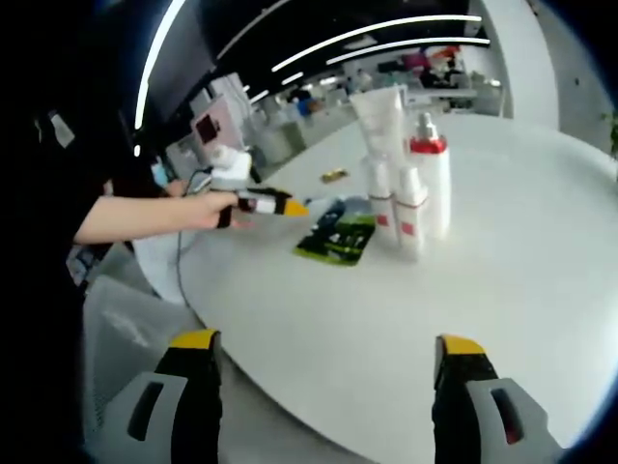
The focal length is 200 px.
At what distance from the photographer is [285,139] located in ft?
10.526

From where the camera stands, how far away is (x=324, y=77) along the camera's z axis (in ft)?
11.920

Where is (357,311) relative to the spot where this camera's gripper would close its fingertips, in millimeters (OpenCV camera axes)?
(27, 19, 80)

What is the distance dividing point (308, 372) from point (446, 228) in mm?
232

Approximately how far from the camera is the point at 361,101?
0.181 m

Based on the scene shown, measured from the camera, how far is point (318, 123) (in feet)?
8.397

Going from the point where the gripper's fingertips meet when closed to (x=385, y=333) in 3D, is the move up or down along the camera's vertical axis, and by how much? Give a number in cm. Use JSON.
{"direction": "down", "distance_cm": 3.3}

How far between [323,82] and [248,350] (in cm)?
520.8

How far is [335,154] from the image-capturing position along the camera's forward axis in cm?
63.8

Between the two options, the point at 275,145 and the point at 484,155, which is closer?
the point at 484,155

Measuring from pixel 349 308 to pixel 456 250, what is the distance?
0.486 feet

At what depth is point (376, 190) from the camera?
20.2cm

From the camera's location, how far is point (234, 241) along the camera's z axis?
433mm

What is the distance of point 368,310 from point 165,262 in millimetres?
659

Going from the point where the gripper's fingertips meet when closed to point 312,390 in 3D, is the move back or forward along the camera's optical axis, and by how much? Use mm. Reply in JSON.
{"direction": "forward", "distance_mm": 30}

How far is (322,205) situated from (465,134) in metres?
0.528

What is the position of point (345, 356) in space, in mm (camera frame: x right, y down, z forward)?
(22, 110, 175)

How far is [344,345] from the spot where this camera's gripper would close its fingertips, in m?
0.074

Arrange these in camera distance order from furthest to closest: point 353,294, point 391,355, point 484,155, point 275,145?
point 275,145 → point 484,155 → point 353,294 → point 391,355

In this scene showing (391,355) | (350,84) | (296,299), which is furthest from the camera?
(350,84)

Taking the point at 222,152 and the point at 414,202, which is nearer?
the point at 414,202

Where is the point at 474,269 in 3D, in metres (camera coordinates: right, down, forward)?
(0.173, 0.031, 0.184)

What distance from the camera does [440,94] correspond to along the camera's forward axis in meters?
1.554

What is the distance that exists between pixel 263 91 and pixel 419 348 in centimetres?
550.8

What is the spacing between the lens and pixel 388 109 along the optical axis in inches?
6.68

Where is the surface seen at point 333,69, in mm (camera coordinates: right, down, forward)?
(265, -3960, 3449)

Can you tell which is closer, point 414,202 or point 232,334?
point 414,202
